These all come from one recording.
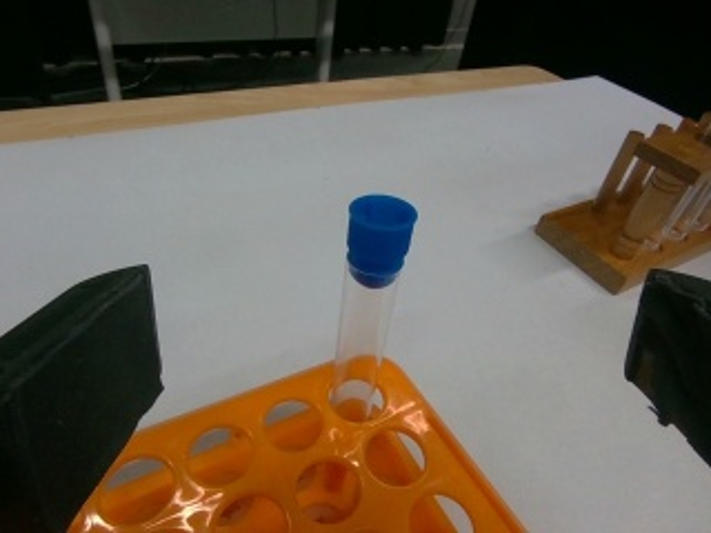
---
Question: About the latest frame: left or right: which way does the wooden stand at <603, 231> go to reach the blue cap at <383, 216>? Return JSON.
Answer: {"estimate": "left"}

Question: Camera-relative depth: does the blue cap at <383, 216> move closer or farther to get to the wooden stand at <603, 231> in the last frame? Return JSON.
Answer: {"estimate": "farther"}

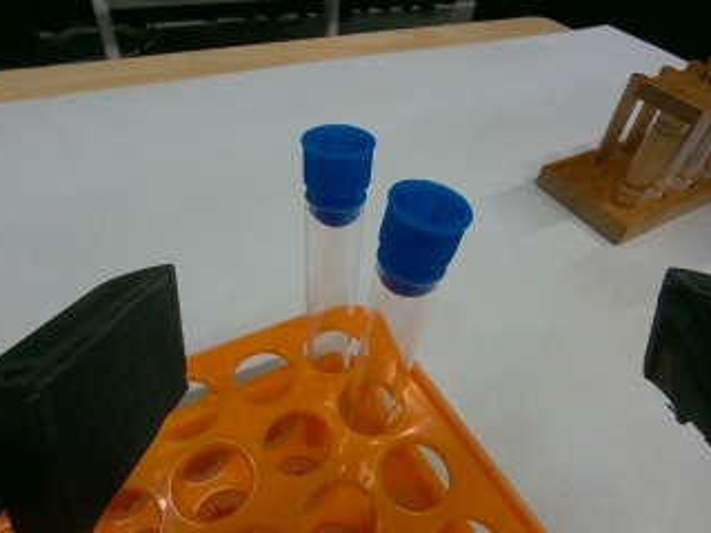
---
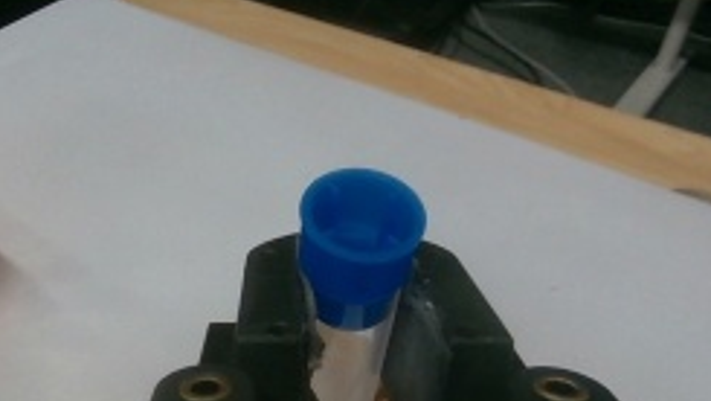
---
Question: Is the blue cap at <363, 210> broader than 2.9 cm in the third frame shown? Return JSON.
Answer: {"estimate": false}

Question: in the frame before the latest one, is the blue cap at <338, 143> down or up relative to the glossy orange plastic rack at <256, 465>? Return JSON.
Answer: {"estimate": "up"}

